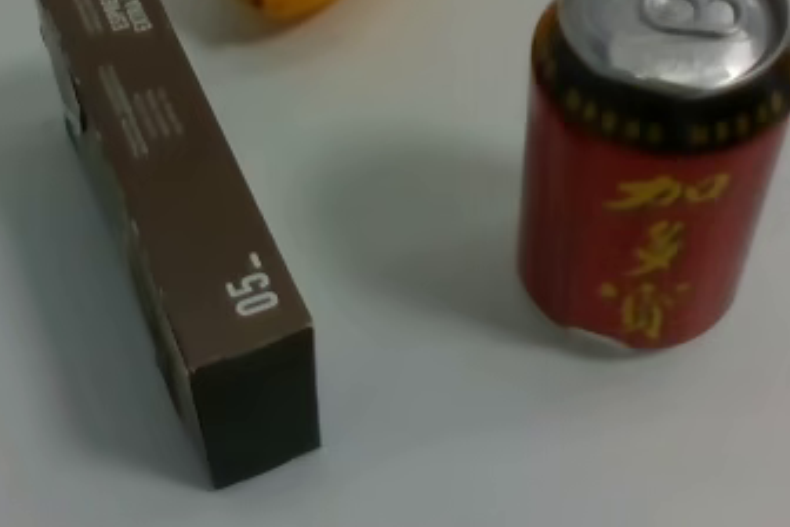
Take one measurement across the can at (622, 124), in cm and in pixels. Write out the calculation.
Actual size ≈ 6.4 cm
Edges: (529, 95), (773, 173)
Size in pixels = √((773 - 529)² + (173 - 95)²) = 256 px
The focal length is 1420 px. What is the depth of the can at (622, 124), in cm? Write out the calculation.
Depth = focal length · actual size / size in pixels = 1420 · 6.4 / 256 = 35.5 cm
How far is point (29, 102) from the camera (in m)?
0.495
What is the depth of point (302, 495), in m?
0.396
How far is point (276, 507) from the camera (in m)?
0.394
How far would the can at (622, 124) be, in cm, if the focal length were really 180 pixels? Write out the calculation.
Depth = focal length · actual size / size in pixels = 180 · 6.4 / 256 = 4.5 cm
